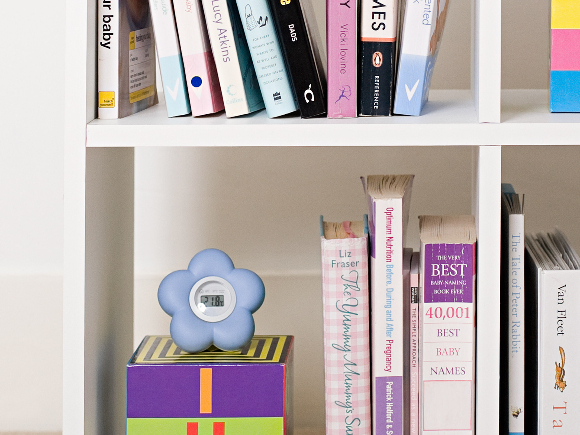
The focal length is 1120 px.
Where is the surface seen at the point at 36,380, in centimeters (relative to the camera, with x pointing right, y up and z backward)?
(-35, -22, -153)

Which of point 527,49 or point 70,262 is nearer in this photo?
point 70,262

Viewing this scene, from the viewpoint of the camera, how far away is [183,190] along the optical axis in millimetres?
1536

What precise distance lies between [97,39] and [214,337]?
1.12 ft

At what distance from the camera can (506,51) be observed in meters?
1.55

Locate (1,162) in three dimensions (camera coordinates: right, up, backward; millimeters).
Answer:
(-395, 73, -1503)

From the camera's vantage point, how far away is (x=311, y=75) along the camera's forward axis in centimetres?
116

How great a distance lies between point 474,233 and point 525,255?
10cm

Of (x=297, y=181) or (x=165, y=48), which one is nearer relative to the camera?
(x=165, y=48)

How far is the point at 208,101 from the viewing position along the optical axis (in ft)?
3.81

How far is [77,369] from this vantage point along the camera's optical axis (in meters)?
1.13

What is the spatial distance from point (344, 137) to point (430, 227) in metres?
0.14

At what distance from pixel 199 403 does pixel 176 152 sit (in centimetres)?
45

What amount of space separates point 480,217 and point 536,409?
216mm

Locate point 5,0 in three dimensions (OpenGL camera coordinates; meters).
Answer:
(-0.38, 0.29, -1.47)

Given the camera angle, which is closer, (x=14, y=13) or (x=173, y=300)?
(x=173, y=300)

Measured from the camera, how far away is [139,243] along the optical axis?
1539mm

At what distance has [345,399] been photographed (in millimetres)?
1181

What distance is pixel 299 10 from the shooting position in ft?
3.74

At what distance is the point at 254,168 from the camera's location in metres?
1.54

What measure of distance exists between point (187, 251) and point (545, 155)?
1.65ft
